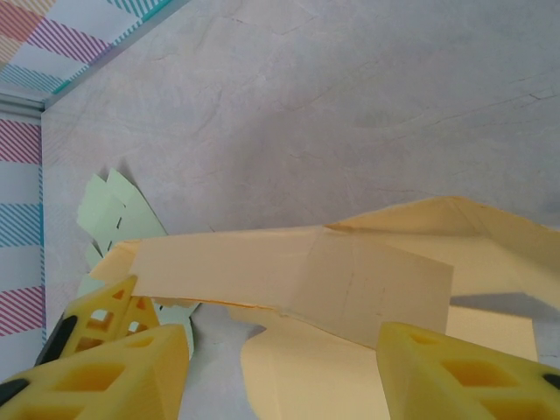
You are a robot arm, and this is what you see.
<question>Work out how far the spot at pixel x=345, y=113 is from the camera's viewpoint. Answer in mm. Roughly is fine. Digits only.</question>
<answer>257</answer>
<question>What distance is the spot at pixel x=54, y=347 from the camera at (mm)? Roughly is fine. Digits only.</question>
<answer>152</answer>
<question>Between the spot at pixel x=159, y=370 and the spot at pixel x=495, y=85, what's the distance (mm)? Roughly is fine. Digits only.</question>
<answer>222</answer>
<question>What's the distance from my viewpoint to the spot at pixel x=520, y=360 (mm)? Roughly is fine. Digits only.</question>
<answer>68</answer>
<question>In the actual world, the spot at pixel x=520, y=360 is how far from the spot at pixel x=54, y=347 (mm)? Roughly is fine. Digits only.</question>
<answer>173</answer>
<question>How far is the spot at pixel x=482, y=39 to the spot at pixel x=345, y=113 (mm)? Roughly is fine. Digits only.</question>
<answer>94</answer>
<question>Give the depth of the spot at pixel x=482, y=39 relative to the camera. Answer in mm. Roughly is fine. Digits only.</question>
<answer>199</answer>
